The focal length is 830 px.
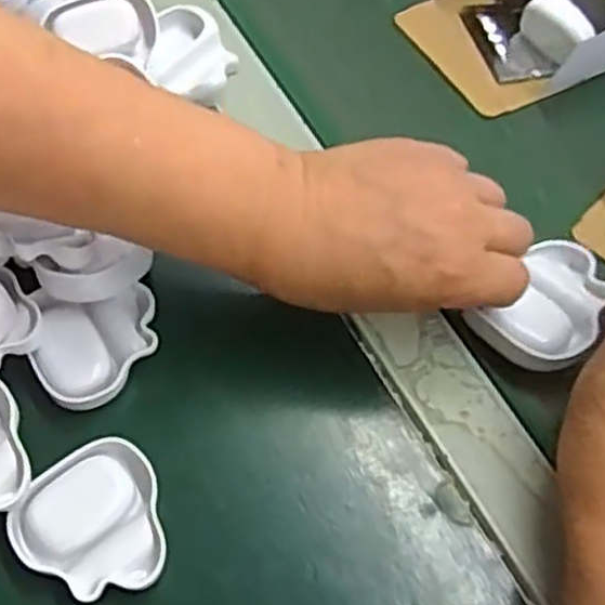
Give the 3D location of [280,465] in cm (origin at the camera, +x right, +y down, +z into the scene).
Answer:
(-1.1, 7.2, 36.3)

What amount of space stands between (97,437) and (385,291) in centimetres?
13.5

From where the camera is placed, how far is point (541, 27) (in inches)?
19.39

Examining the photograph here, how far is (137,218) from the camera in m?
0.314

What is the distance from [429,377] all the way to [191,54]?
0.737 ft

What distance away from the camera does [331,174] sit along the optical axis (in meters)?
0.344

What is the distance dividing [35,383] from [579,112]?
329mm

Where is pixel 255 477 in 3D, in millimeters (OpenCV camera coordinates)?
(-22, 77, 359)

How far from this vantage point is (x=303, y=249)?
331 millimetres

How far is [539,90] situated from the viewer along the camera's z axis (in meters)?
0.487

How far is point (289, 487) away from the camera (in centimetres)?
35.6

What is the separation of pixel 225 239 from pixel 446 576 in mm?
162

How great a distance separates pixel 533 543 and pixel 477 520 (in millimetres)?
23

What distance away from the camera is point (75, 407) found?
0.356 metres

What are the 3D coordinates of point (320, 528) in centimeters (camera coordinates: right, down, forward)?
(0.6, 9.5, 34.9)

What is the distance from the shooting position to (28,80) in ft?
0.937

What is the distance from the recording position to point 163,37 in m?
0.480
